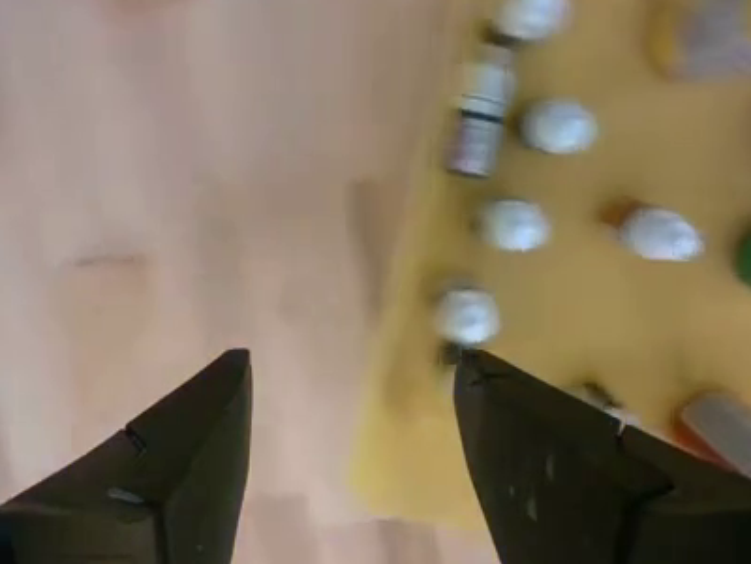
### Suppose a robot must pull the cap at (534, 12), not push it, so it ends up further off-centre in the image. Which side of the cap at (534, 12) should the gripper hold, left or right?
right

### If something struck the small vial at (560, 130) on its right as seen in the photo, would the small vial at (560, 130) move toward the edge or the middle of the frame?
the middle

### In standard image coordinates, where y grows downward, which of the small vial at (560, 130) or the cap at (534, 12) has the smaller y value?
the cap

